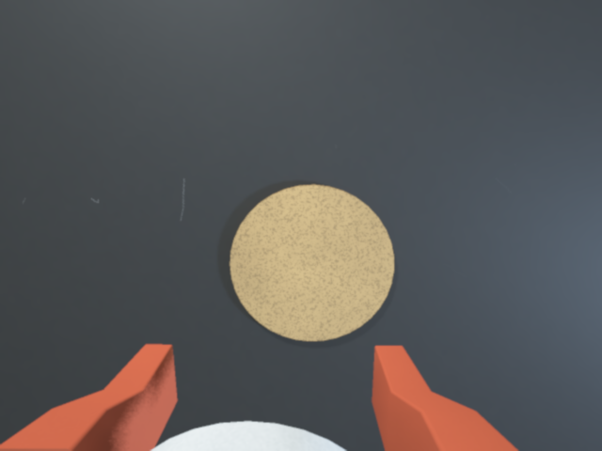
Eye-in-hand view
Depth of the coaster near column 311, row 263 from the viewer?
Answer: Around 219 mm.
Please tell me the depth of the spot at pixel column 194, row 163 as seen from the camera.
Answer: Around 211 mm.
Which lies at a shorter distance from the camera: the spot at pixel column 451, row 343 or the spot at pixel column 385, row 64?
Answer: The spot at pixel column 385, row 64.
